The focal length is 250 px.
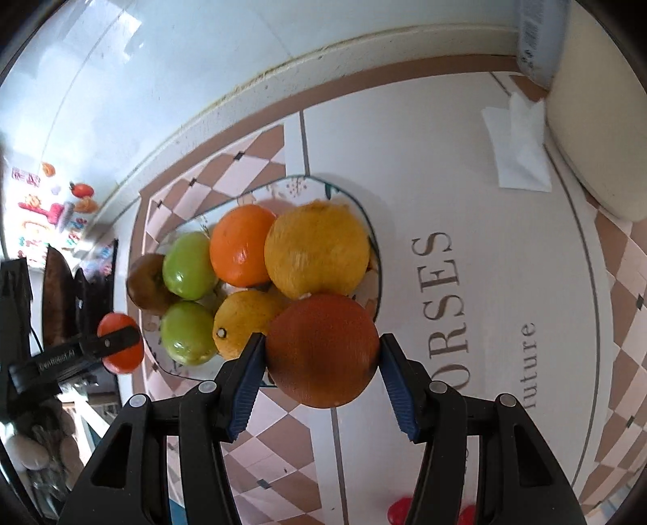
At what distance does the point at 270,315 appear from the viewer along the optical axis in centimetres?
14.8

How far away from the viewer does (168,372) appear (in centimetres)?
21.0

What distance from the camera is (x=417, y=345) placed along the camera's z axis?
0.515 ft

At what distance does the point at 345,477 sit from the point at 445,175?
257 millimetres

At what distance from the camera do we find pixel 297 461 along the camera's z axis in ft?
0.567

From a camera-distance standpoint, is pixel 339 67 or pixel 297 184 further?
pixel 339 67

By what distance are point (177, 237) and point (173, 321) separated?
11.0 centimetres

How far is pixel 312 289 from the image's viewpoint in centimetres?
12.8

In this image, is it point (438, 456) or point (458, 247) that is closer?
point (438, 456)

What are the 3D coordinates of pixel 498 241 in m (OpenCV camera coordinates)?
(0.125, -0.023, 0.144)

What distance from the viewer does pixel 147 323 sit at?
0.241 m

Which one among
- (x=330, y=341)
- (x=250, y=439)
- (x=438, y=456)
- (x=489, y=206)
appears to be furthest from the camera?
(x=250, y=439)

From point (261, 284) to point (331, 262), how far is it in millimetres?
69

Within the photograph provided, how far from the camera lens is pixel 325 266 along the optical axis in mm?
122

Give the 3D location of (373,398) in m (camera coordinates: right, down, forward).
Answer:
(0.037, 0.090, 0.162)

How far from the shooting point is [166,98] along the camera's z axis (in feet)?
0.669

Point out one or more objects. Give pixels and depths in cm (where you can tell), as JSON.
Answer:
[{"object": "cream container", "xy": [599, 133]}, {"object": "white tiled wall", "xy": [162, 61]}, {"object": "white paper napkin", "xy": [522, 150]}, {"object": "big yellow citrus", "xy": [318, 250], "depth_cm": 12.3}]

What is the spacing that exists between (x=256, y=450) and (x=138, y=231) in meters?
0.370
